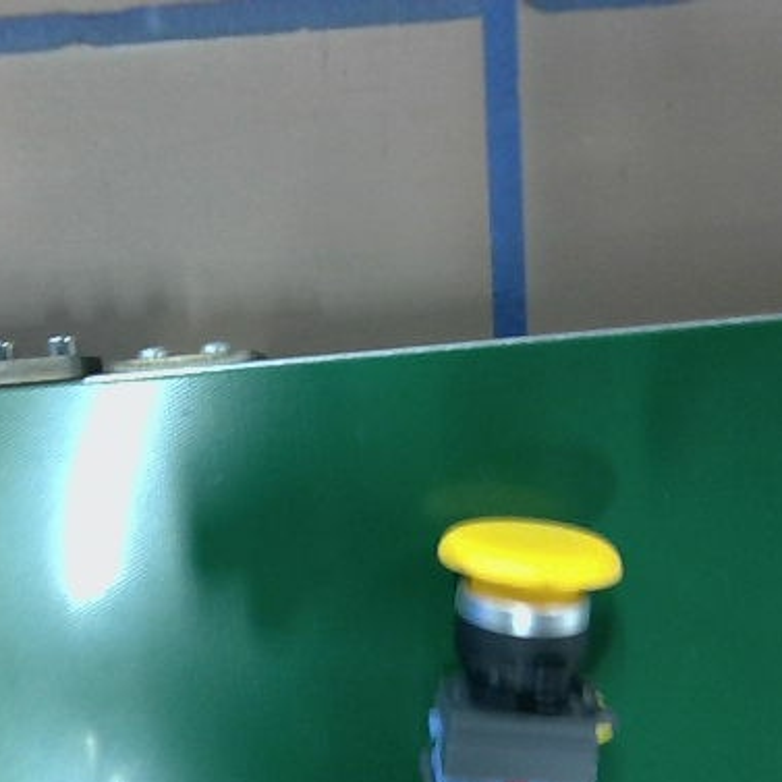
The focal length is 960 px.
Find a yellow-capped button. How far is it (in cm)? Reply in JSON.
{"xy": [513, 559], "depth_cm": 21.5}
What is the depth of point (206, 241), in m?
0.29
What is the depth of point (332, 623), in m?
0.24
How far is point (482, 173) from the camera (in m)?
0.29
